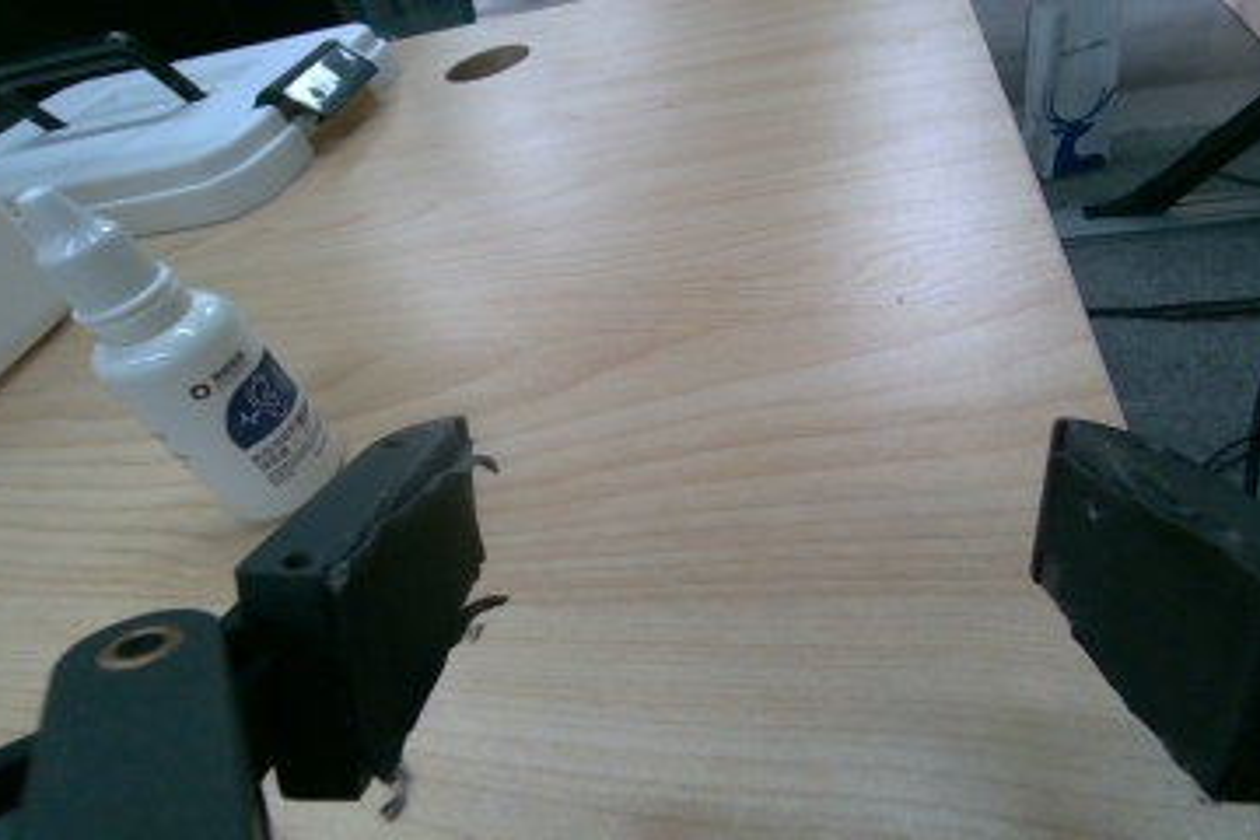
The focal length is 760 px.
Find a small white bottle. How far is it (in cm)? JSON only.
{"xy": [187, 369], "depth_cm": 15.8}
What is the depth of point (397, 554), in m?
0.07
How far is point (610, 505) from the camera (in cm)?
16.6
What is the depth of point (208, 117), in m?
0.36
